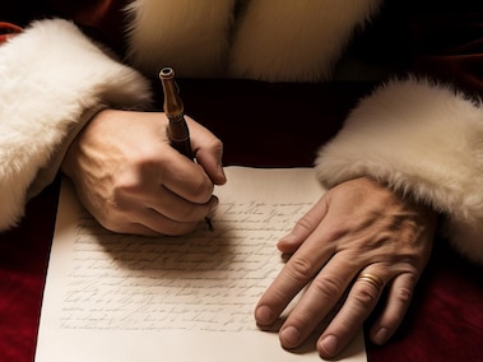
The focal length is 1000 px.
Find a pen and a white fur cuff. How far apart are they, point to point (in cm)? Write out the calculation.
Pen: pixel (176, 119), depth: about 68.6 cm
White fur cuff: pixel (22, 119), depth: about 72.6 cm
Gap in the image plane: about 11.3 cm
Depth gap = 72.6 - 68.6 = 4.0 cm
Straight-line distance = sqrt(gap in the image plane^2 + depth gap^2) = sqrt(11.3^2 + 4.0^2) = 12.0 cm
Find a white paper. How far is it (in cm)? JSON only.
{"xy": [177, 284], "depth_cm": 72.2}
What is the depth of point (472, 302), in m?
0.714
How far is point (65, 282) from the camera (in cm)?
72.3
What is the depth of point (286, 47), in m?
0.782
